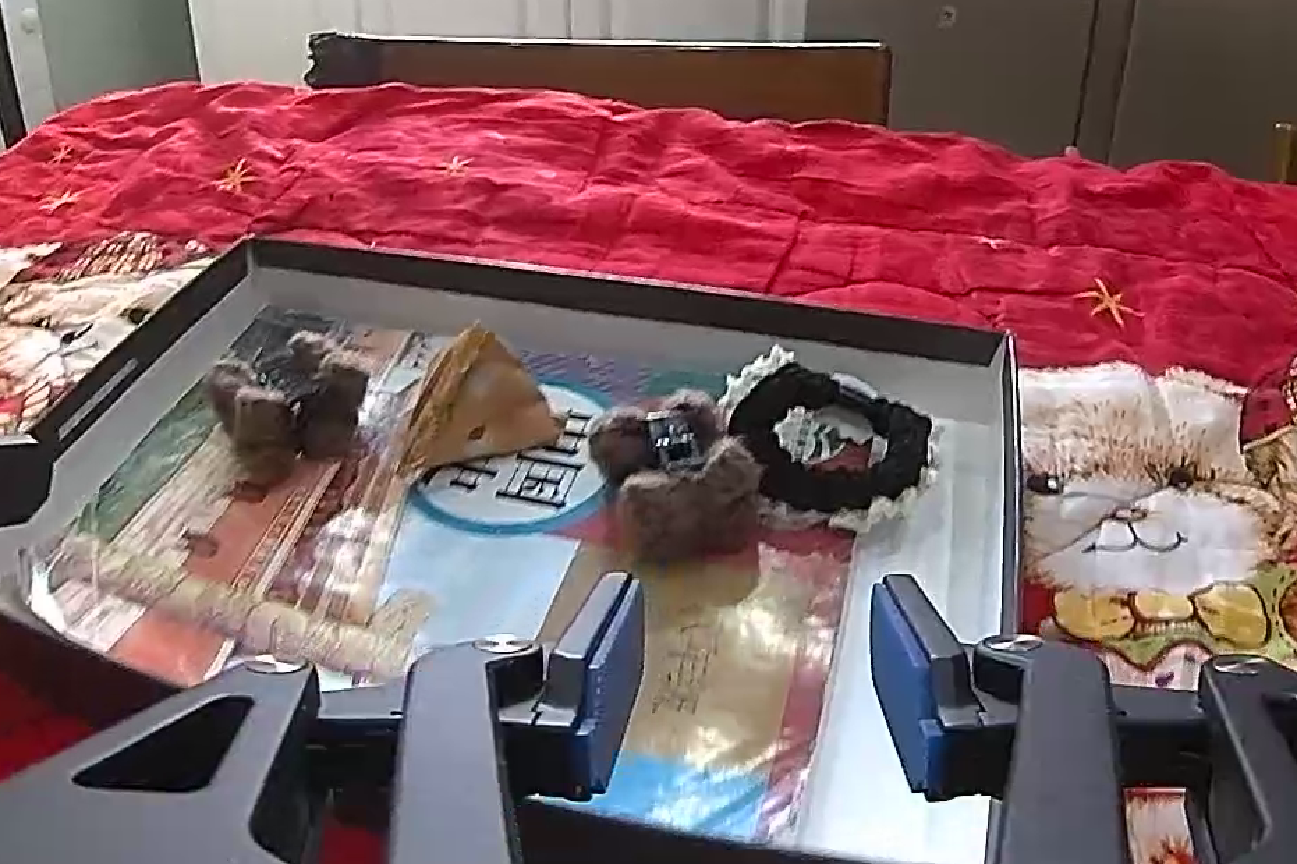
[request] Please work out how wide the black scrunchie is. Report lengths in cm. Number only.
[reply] 6.4
